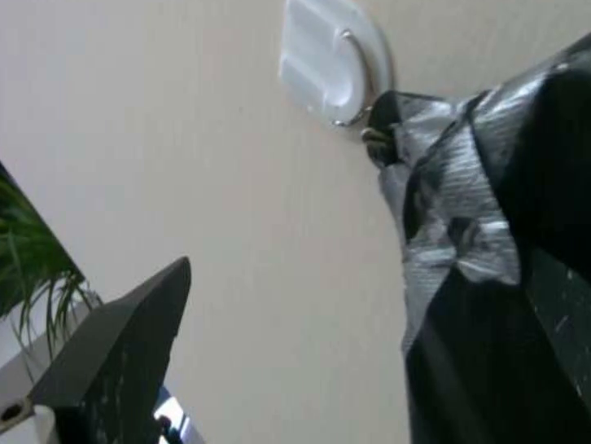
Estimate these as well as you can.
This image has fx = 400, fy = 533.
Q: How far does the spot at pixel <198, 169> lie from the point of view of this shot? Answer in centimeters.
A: ~28.8 centimeters
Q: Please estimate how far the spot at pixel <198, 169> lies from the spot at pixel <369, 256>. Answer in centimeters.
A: ~14.5 centimeters
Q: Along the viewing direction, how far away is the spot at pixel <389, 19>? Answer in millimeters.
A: ~141 millimeters
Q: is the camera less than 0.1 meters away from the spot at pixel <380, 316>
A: No
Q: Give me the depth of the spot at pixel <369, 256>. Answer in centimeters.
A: ~19.8 centimeters
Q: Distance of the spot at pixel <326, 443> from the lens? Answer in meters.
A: ~0.313 meters
